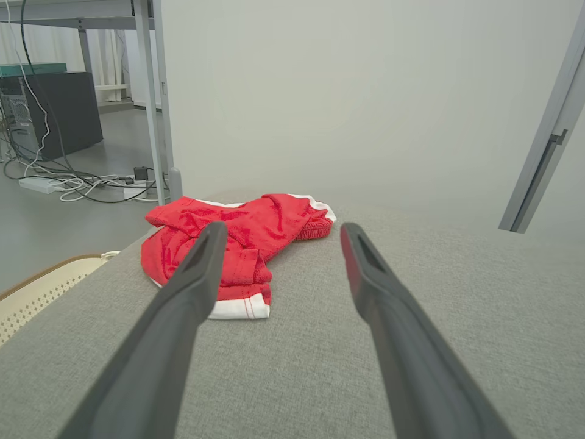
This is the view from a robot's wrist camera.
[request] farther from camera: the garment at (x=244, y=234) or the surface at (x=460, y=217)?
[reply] The surface at (x=460, y=217)
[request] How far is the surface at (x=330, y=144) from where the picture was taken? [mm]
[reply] Approximately 805 millimetres
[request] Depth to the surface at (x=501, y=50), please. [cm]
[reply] Approximately 60.0 centimetres
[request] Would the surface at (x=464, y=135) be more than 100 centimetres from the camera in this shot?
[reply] No
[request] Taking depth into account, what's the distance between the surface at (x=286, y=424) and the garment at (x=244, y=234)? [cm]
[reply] Approximately 18.8 centimetres
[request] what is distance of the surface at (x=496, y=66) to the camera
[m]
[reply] Approximately 0.615 metres
